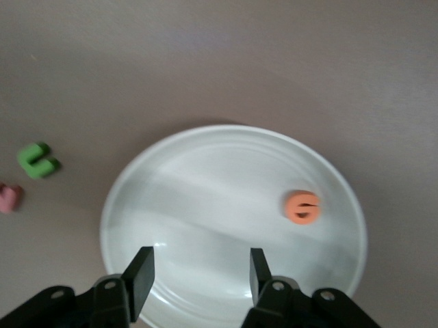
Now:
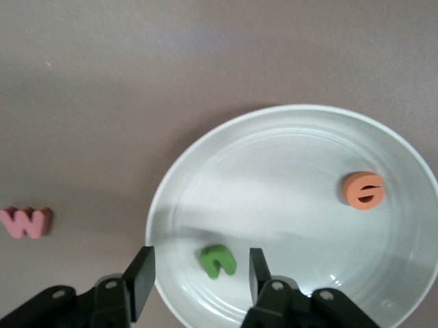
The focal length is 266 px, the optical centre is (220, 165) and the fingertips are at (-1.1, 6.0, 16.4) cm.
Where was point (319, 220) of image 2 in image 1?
[261, 227]
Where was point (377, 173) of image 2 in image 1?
[315, 194]
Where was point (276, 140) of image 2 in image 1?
[234, 151]
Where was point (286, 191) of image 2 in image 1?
[235, 197]
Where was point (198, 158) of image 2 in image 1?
[165, 151]
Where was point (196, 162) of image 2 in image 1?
[165, 154]
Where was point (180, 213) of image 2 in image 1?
[142, 195]
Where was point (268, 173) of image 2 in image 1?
[223, 178]
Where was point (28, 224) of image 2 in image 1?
[1, 200]
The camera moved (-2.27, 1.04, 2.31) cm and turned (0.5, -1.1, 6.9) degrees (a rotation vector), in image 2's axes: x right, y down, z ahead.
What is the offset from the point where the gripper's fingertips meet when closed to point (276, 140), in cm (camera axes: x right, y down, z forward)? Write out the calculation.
Match in image 1: (234, 151)
Lens distortion: small
Without the rotation = (234, 151) rotated by (-0.5, 1.1, -6.9) degrees = (237, 151)
Disparity in x = 237 − 276 = -39 px
Pixels from centre = 237 − 220 = 17 px
Depth = (focal length × move right − pixels from centre × move ahead) ÷ disparity = (266 × (-2.27) − 17 × 2.31) ÷ (-39) = (-603.82 − 39.27) ÷ (-39) = -643.09 ÷ (-39) = 16.5 cm
Right of the camera = (x − centre x) × depth ÷ focal length = (276 − 220) × 16.5 ÷ 266 = 3.5 cm
Down from the camera = (y − centre y) × depth ÷ focal length = (140 − 165) × 16.5 ÷ 266 = -1.6 cm
From the fingertips = (right, down, depth) − fingertips = (3.5, -1.6, 16.5) − (-1.1, 6.0, 16.4) = (4.6, -7.6, 0.1) cm
Between the fingers? no
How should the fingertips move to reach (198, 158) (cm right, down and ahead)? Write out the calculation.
Match in image 1: (165, 151)
Lens distortion: small
Without the rotation = (165, 151) rotated by (-0.5, 1.1, -6.9) degrees = (169, 160)
Disparity in x = 169 − 198 = -29 px
Pixels from centre = 169 − 220 = -51 px
Depth = (focal length × move right − pixels from centre × move ahead) ÷ disparity = (266 × (-2.27) − (-51) × 2.31) ÷ (-29) = (-603.82 − (-117.81)) ÷ (-29) = -486.01 ÷ (-29) = 16.8 cm
Right of the camera = (x − centre x) × depth ÷ focal length = (198 − 220) × 16.8 ÷ 266 = -1.4 cm
Down from the camera = (y − centre y) × depth ÷ focal length = (158 − 165) × 16.8 ÷ 266 = -0.4 cm
From the fingertips = (right, down, depth) − fingertips = (-1.4, -0.4, 16.8) − (-1.1, 6.0, 16.4) = (-0.3, -6.4, 0.4) cm
Between the fingers? no
